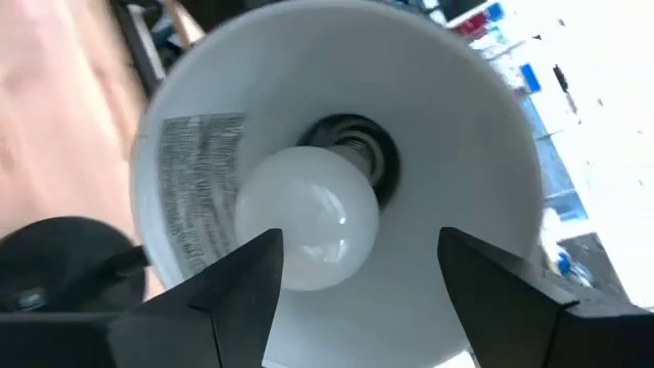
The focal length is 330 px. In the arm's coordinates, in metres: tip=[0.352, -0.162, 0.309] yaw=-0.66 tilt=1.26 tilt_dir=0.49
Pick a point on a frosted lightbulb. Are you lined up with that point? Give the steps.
Frosted lightbulb: at (305, 193)
Going straight down, the gripper lands at: (28, 365)
Gap right in the image ≈ -0.010 m, after correcting for the viewing angle (in raw pixels, the point is right of the landing spot)
Gap up in the image ≈ 0.024 m
Image right, in the arm's axes = (cos(yaw), sin(yaw)) = (cos(-0.66), sin(-0.66)) = (0.790, -0.613)
Image up, in the arm's axes = (-sin(yaw), cos(yaw)) = (0.613, 0.790)
Move = gap right * image right + gap up * image up = -0.010 * (0.790, -0.613) + 0.024 * (0.613, 0.790) = (0.007, 0.025) m
Goal = tip + move = (0.352, -0.162) + (0.007, 0.025) = (0.359, -0.137) m
Distance to move = sqrt(0.007^2 + 0.025^2) = 0.026 m
Lined up (within 0.02 m)? 0.026 >= 0.02, so no
